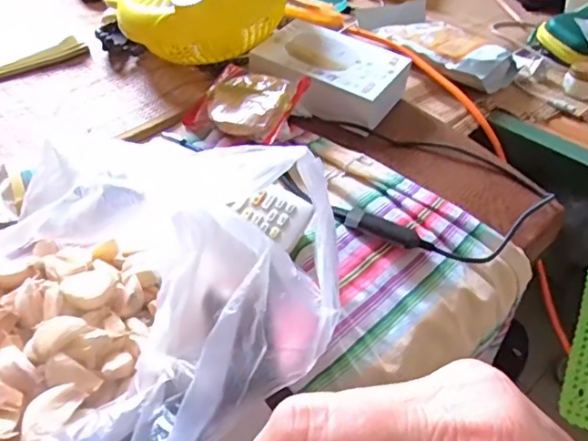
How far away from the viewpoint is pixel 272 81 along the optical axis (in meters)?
0.507

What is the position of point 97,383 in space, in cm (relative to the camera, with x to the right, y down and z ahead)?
(-10.8, 8.9, 31.0)

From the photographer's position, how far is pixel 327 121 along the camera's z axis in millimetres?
540

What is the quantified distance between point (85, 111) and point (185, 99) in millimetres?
94

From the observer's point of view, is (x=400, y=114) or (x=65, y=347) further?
(x=400, y=114)

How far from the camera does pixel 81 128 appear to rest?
0.511 meters

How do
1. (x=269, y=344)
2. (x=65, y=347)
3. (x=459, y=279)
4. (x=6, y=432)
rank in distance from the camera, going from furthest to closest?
(x=459, y=279) → (x=65, y=347) → (x=6, y=432) → (x=269, y=344)

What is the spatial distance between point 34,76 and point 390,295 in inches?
16.86

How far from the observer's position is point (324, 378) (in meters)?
0.356

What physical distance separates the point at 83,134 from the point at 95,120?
0.072 ft

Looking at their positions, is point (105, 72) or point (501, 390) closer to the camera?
point (501, 390)

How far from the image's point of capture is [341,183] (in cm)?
47.0

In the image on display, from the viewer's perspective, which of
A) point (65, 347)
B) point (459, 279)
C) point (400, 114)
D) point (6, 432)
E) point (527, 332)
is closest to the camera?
point (6, 432)

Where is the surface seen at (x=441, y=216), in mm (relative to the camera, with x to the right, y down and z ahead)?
(118, -3, 455)

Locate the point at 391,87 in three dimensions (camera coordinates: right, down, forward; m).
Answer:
(0.094, -0.127, 0.540)

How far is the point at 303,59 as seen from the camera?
21.15 inches

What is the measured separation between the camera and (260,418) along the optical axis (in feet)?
0.669

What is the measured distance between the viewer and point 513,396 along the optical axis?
0.468ft

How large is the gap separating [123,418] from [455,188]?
35.6 centimetres

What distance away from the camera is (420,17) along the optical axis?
82.0cm

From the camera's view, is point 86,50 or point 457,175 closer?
point 457,175

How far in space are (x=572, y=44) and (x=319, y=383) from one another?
2.075 feet

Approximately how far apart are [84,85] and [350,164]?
0.282m
